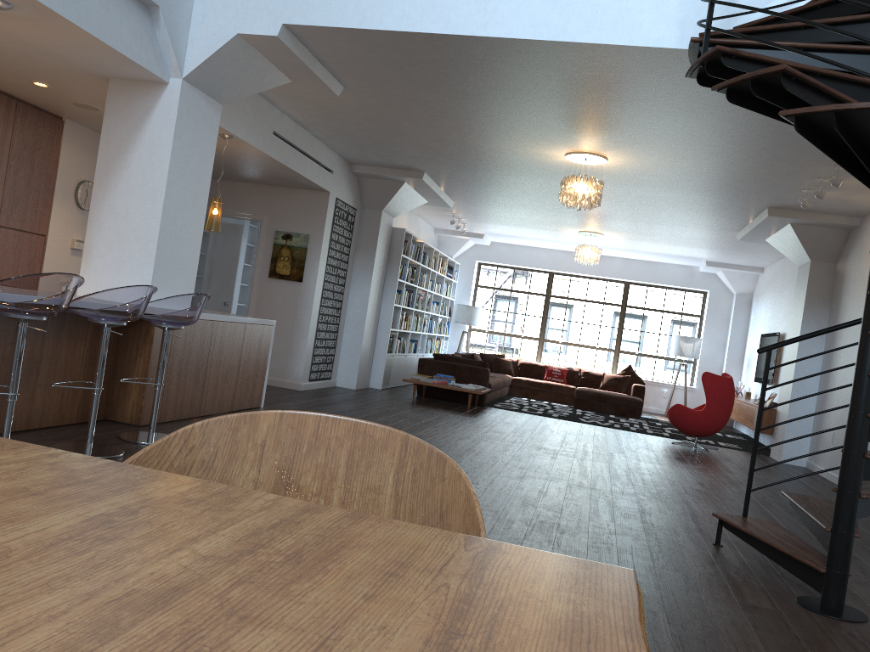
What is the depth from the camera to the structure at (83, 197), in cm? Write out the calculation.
Edge pixels: (87, 180), (82, 209)
Physical span across the line of sight: about 30.6 cm
Apparent span = sqrt((87 - 82)^2 + (209 - 180)^2) = 29 px
Focal length: about 750 px
Depth = focal length * physical span / apparent span = 750 * 30.6 / 29 = 791.4 cm
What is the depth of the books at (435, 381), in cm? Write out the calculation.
Edge pixels: (420, 379), (448, 382)
Physical span across the line of sight: about 39.3 cm
Apparent span = sqrt((448 - 420)^2 + (382 - 379)^2) = 28 px
Depth = focal length * physical span / apparent span = 750 * 39.3 / 28 = 1052.7 cm
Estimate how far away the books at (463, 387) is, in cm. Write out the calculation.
Edge pixels: (448, 385), (478, 387)
Physical span across the line of sight: about 40.6 cm
Apparent span = sqrt((478 - 448)^2 + (387 - 385)^2) = 30 px
Depth = focal length * physical span / apparent span = 750 * 40.6 / 30 = 1015.0 cm
